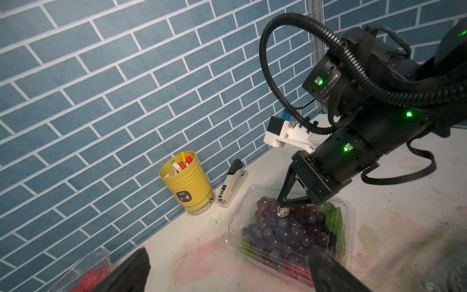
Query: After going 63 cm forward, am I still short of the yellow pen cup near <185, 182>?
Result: no
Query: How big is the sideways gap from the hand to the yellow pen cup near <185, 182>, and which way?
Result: left by 11.3 cm
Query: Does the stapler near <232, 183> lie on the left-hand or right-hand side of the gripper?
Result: right
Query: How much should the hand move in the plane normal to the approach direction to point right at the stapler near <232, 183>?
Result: right by 1.3 cm / down by 20.9 cm
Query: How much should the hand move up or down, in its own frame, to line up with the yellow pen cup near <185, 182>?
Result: down by 16.5 cm
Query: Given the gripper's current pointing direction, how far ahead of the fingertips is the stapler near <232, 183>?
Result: 35.3 cm
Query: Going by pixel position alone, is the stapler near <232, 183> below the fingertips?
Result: no
